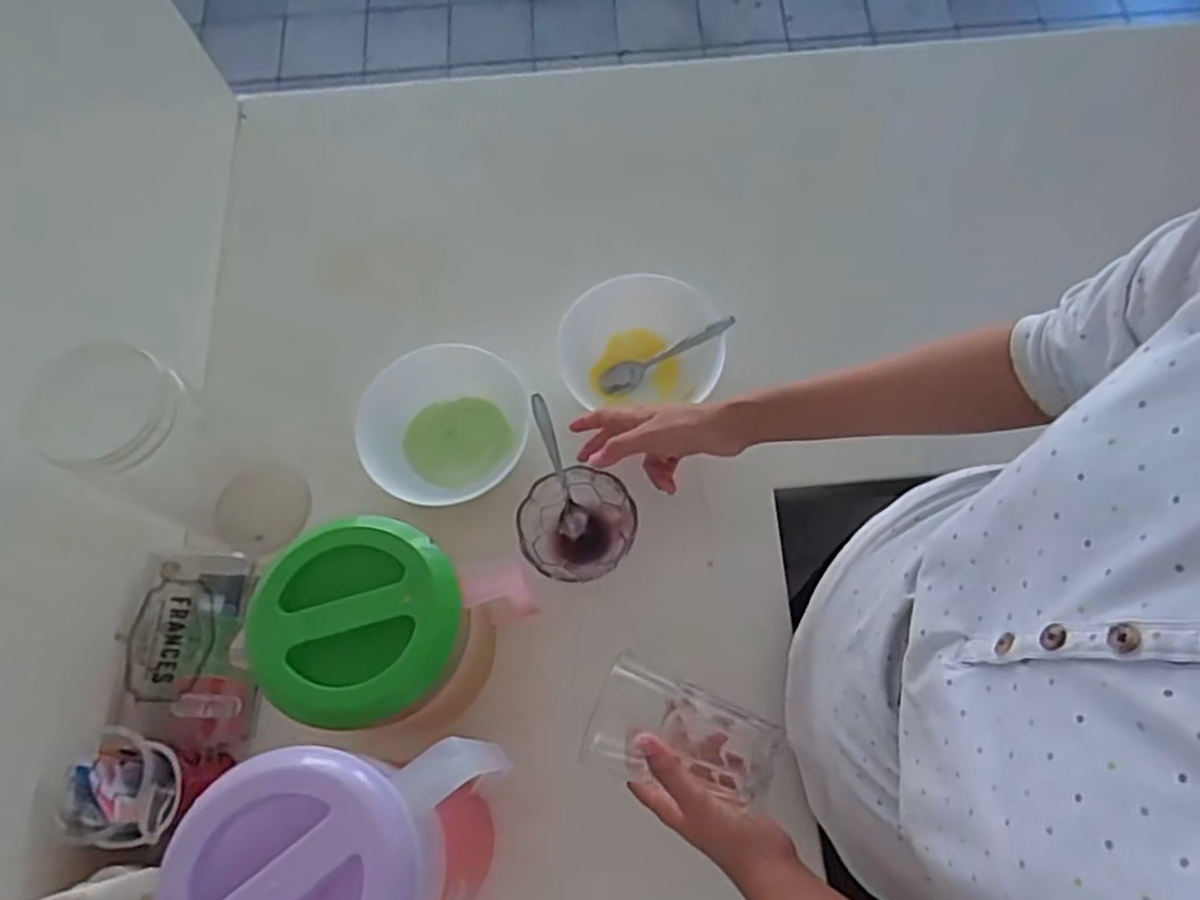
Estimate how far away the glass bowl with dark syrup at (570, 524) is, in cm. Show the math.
Edges: (516, 524), (638, 524)
Actual span ≈ 10.2 cm
Apparent span = 638 - 516 = 122 px
Focal length ≈ 770 px
Distance from the camera = focal length · actual span / apparent span = 770 · 10.2 / 122 = 64.4 cm
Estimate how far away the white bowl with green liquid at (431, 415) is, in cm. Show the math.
Edges: (354, 425), (530, 425)
Actual span ≈ 15.6 cm
Apparent span = 530 - 354 = 176 px
Distance from the camera = focal length · actual span / apparent span = 770 · 15.6 / 176 = 68.2 cm
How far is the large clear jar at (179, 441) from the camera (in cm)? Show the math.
Edges: (37, 376), (311, 510)
Actual span ≈ 23.5 cm
Apparent span = √((311 - 37)² + (510 - 376)²) = 305 px
Distance from the camera = focal length · actual span / apparent span = 770 · 23.5 / 305 = 59.3 cm
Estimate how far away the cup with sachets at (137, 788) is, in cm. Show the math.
Edges: (73, 764), (237, 763)
Actual span ≈ 11.5 cm
Apparent span = √((237 - 73)² + (764 - 763)²) = 164 px
Distance from the camera = focal length · actual span / apparent span = 770 · 11.5 / 164 = 54.0 cm
